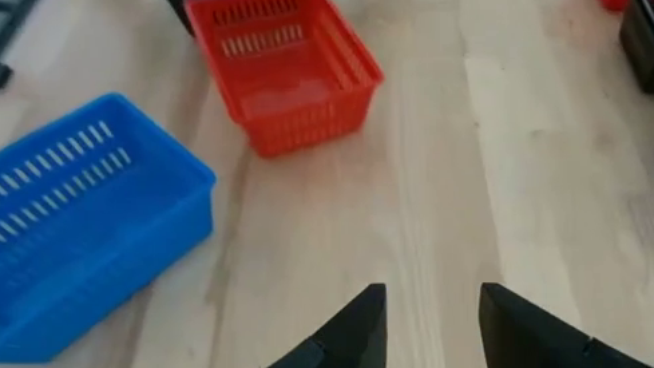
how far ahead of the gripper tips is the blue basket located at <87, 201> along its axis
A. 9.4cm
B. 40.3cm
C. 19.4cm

C. 19.4cm

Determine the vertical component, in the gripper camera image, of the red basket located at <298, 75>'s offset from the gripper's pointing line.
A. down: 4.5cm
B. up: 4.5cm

B. up: 4.5cm

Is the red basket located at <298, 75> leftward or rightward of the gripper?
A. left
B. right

A. left

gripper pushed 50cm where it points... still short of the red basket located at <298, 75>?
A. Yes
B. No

B. No

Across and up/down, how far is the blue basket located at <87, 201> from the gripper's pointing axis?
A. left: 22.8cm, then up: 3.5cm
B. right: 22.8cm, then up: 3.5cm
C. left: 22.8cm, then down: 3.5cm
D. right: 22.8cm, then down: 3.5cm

C. left: 22.8cm, then down: 3.5cm

